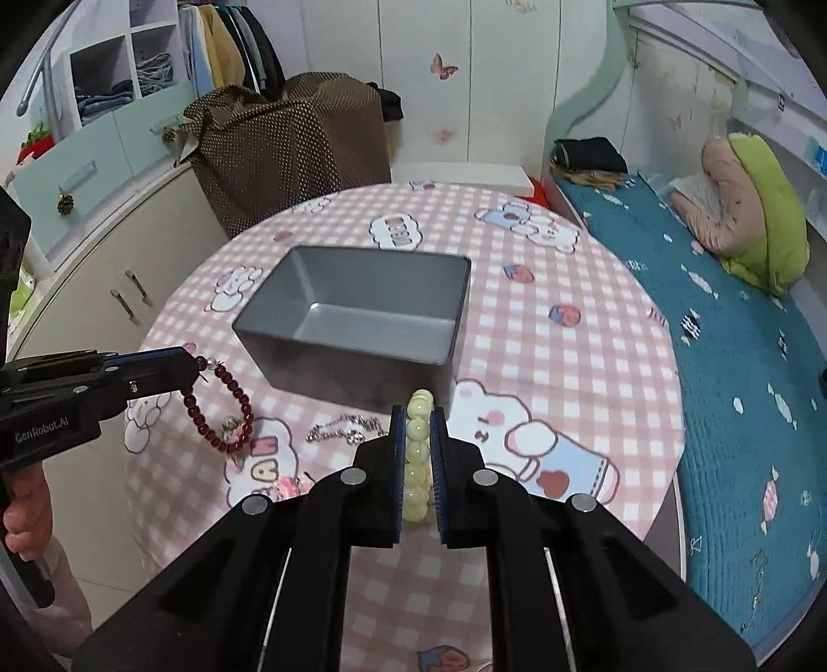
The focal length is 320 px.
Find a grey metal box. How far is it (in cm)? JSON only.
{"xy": [360, 327], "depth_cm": 26.7}
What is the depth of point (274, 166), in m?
0.74
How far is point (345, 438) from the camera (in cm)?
20.4
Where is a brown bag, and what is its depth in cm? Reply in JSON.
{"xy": [262, 157], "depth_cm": 72.3}
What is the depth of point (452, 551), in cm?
15.1
